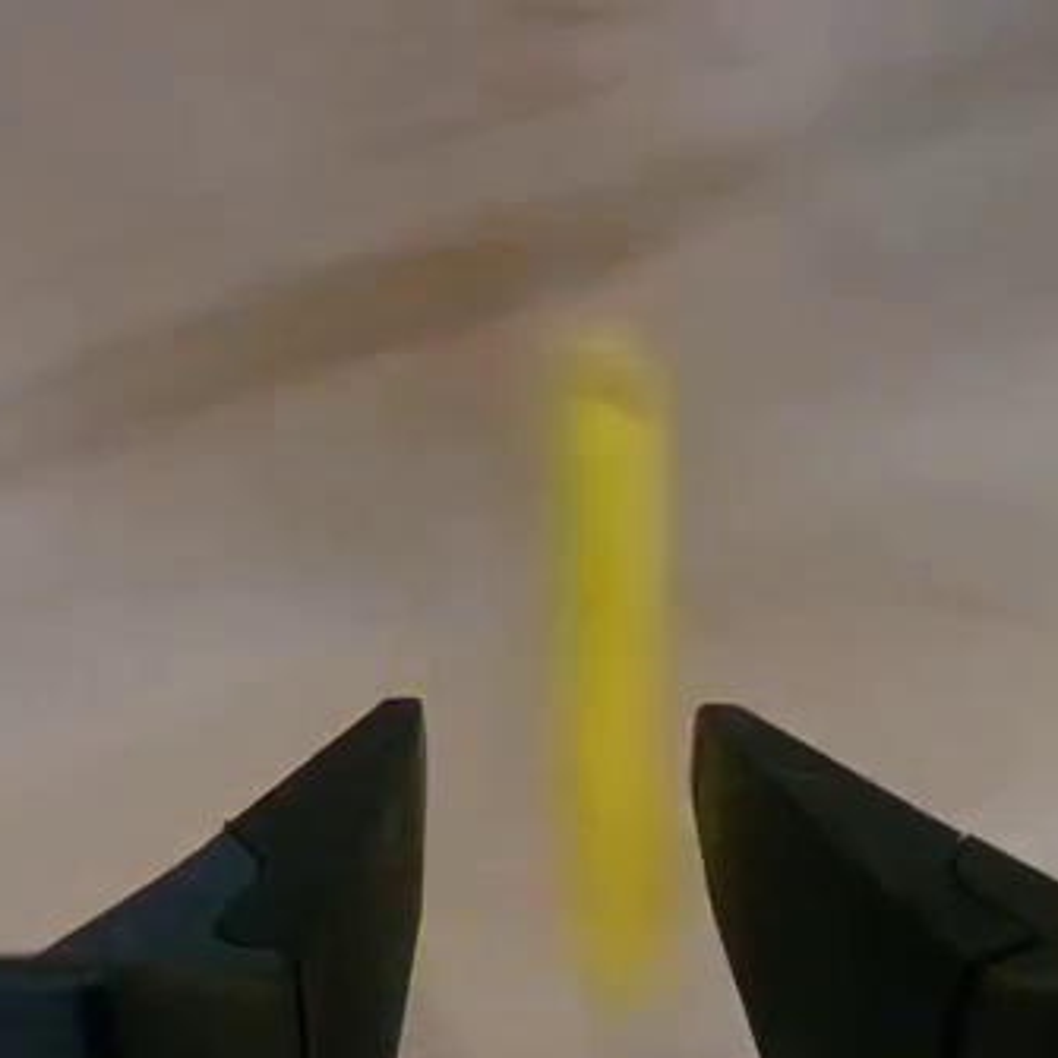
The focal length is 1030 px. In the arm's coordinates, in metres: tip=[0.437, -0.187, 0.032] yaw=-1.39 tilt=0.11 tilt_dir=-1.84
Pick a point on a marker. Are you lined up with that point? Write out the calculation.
Marker: at (611, 633)
Where the gripper would land: (551, 672)
Offset right in the image ~ 0.007 m
Offset up in the image ~ 0.005 m
Image right, in the arm's axes = (cos(yaw), sin(yaw)) = (cos(-1.39), sin(-1.39)) = (0.180, -0.984)
Image up, in the arm's axes = (-sin(yaw), cos(yaw)) = (0.984, 0.180)
Move = offset right * image right + offset up * image up = 0.007 * (0.180, -0.984) + 0.005 * (0.984, 0.180) = (0.006, -0.006) m
Goal = tip + move = (0.437, -0.187) + (0.006, -0.006) = (0.443, -0.193) m
Distance to move = sqrt(0.006**2 + (-0.006)**2) = 0.008 m
Lined up (within 0.02 m)? 0.008 < 0.02, so yes
